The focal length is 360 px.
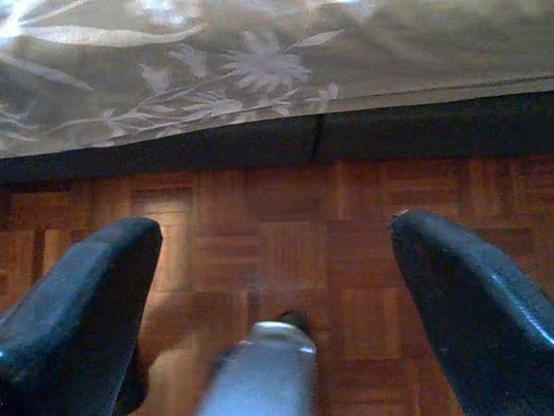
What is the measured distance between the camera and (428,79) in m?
0.409

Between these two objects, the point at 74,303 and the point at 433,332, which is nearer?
the point at 74,303

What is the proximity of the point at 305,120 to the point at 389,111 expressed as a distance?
0.110 meters

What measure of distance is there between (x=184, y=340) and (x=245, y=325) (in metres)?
0.120

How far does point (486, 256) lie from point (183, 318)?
0.685 m

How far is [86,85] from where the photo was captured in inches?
14.58

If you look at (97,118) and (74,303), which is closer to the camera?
(74,303)

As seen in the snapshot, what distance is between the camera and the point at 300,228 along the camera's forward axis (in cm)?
69.7

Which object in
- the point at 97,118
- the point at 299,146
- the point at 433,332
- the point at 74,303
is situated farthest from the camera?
the point at 299,146

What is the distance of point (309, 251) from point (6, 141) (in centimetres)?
50.8

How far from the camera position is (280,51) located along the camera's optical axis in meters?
0.351

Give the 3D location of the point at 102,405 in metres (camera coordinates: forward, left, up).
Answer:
(0.070, 0.035, -0.039)

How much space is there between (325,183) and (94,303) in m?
0.652

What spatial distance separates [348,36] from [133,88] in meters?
0.233

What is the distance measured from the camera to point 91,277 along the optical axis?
0.065 metres

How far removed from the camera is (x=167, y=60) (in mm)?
348

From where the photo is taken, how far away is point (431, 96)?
43.7 cm

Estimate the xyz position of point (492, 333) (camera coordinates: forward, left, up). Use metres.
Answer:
(0.064, -0.039, -0.023)

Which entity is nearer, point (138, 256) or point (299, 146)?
point (138, 256)

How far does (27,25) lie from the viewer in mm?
309

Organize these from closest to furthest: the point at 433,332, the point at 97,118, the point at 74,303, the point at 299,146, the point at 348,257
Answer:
the point at 74,303
the point at 433,332
the point at 97,118
the point at 299,146
the point at 348,257

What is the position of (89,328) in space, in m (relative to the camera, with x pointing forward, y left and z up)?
(0.063, 0.033, -0.021)

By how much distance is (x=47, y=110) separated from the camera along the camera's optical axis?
0.401 meters
